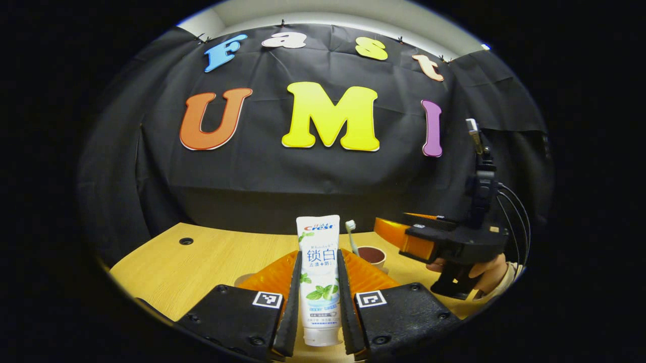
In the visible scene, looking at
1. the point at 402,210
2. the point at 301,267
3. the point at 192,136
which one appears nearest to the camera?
the point at 301,267

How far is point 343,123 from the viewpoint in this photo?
516 millimetres

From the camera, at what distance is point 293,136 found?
498 mm

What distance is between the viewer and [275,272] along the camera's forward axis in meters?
0.098

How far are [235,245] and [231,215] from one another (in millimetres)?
131

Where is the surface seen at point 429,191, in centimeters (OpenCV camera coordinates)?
(48.1, 2.8, 59.8)

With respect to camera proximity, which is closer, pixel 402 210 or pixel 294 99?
pixel 294 99

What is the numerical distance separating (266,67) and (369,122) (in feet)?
1.605

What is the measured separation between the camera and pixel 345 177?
1.752 feet

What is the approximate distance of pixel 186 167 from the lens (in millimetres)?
432

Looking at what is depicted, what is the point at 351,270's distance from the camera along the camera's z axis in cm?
10.2

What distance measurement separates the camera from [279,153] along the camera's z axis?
49.9cm

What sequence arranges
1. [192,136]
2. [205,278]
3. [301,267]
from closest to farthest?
1. [301,267]
2. [205,278]
3. [192,136]

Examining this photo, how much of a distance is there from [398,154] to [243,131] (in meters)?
0.571

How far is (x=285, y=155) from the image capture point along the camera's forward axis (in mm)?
503

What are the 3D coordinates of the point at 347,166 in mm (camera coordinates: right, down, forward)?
(91, -75, 533)

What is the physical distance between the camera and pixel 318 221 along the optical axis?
0.143 metres

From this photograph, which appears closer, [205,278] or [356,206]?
[205,278]

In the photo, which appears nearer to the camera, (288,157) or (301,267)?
(301,267)

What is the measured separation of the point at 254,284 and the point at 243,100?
61.3cm

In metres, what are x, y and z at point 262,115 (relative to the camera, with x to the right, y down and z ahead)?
(-0.198, -0.270, 0.476)

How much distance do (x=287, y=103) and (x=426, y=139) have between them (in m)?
0.576

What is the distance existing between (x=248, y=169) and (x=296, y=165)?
15.9cm
